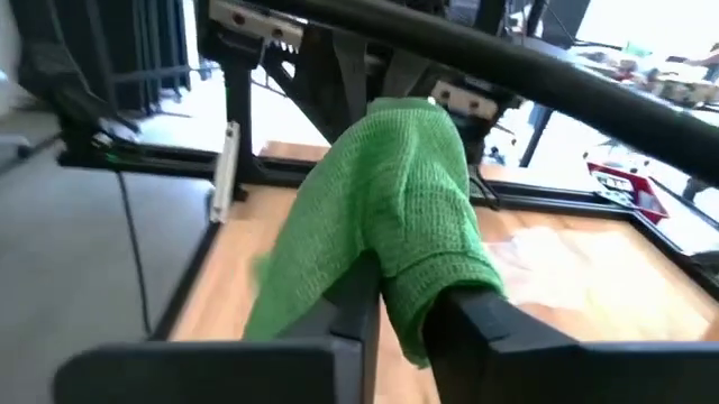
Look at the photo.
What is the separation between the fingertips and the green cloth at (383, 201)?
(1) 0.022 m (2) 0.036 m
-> (1) 0.022 m
